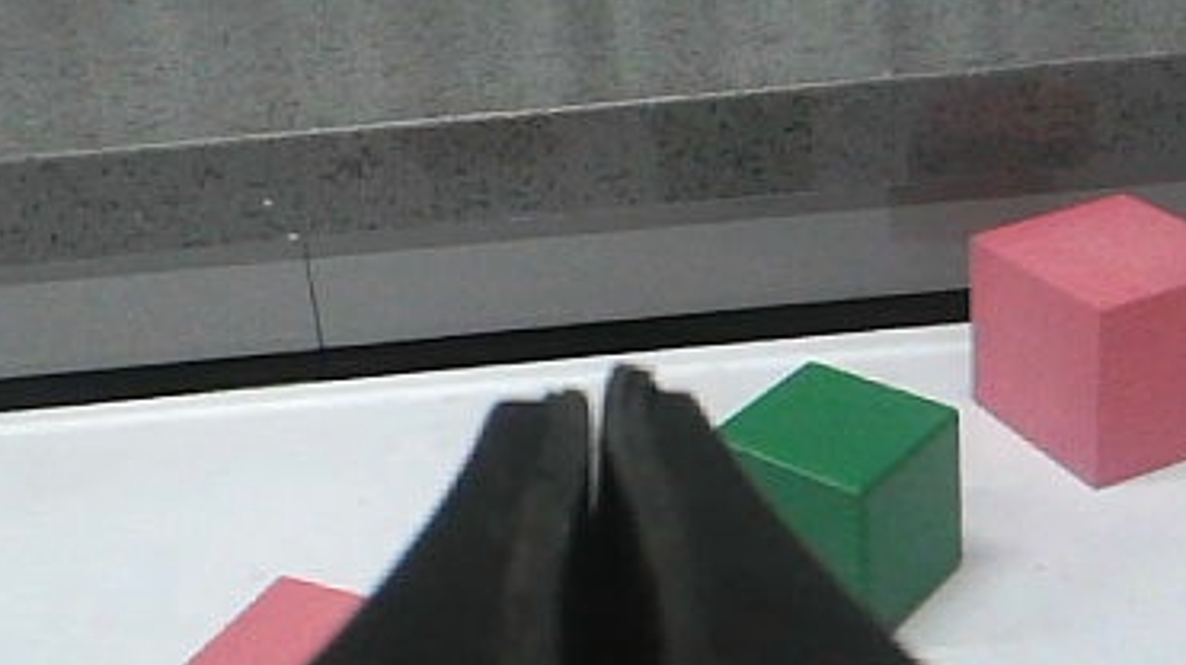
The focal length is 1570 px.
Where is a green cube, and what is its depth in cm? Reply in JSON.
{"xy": [855, 458], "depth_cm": 39.8}
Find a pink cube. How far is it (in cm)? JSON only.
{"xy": [1117, 314], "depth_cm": 44.4}
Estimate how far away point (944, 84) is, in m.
0.526
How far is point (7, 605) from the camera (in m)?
0.457
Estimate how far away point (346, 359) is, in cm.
57.3
